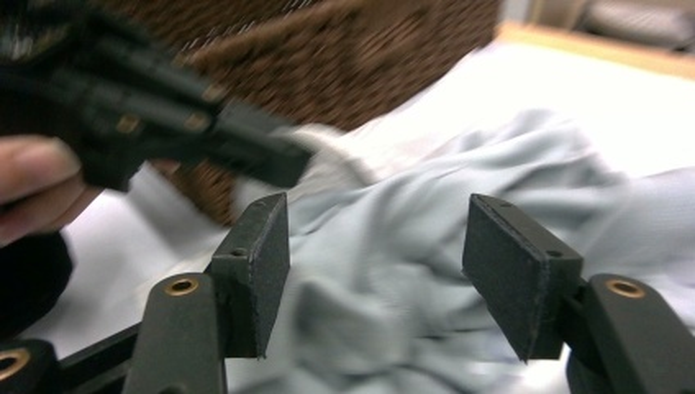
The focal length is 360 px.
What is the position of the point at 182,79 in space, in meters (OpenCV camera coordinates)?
(-0.061, -0.044, 0.132)

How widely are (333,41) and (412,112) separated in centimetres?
11.5

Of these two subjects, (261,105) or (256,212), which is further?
(261,105)

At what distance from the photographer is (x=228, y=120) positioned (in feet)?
0.42

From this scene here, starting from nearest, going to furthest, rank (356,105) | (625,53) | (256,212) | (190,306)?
(190,306) → (256,212) → (356,105) → (625,53)

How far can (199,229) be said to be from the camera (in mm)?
247

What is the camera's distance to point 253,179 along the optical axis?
0.14m

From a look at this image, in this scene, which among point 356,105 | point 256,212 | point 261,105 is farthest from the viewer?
point 356,105

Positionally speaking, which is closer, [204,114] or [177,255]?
[204,114]

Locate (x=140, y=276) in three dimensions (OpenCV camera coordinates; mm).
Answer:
(-130, 50, 223)

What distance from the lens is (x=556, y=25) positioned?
1464 millimetres

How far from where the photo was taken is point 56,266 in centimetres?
18.8

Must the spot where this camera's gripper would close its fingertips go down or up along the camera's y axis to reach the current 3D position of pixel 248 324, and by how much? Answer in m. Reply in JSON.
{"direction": "down", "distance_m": 0.019}

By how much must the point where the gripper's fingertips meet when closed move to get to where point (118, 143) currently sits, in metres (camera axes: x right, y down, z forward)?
(-0.083, -0.024, 0.002)

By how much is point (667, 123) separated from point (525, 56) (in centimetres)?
14.5

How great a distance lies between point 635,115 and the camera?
0.947 ft

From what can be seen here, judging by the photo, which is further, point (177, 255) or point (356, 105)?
point (356, 105)

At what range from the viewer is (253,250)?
7.3 cm

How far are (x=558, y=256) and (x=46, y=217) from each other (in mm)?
172

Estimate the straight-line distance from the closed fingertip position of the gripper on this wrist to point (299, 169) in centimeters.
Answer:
4.3

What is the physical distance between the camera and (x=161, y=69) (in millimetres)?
131

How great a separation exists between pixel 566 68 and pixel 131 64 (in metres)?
0.38

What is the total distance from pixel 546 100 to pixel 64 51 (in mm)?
336

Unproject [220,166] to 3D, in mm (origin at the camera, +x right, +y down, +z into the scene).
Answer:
(-49, -12, 138)

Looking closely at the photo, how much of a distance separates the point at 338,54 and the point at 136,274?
0.19m

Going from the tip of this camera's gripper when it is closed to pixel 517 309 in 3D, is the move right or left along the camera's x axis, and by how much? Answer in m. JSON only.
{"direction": "right", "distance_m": 0.028}

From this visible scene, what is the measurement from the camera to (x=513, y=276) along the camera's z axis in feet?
0.26
